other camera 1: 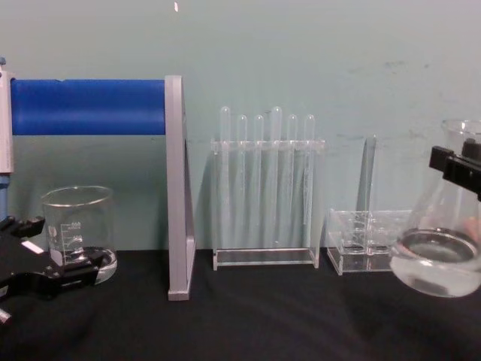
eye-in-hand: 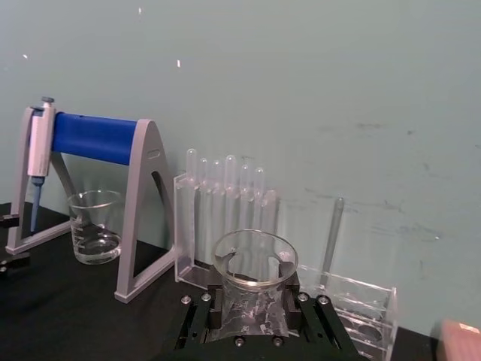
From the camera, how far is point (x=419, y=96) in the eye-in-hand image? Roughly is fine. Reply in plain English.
It's about 35 centimetres away.
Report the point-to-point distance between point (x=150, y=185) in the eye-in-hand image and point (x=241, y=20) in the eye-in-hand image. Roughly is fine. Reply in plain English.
~33 centimetres
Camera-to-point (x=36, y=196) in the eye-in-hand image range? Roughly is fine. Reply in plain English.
It's 51 centimetres away.
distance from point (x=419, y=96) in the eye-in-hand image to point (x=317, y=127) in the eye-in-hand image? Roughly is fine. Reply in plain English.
Just about 13 centimetres.
